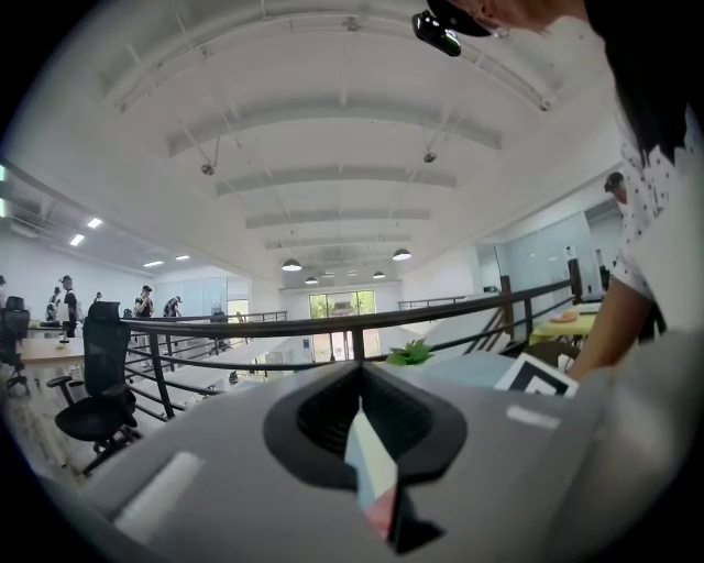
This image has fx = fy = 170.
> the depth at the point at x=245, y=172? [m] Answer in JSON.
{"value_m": 2.72}
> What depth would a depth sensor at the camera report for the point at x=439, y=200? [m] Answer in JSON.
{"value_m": 4.41}
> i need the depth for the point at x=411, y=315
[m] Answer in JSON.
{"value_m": 0.84}
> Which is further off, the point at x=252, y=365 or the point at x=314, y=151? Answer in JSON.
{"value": "point at x=314, y=151"}
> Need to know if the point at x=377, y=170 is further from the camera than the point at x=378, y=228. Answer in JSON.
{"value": false}
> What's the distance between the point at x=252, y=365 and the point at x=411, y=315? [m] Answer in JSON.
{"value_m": 0.89}
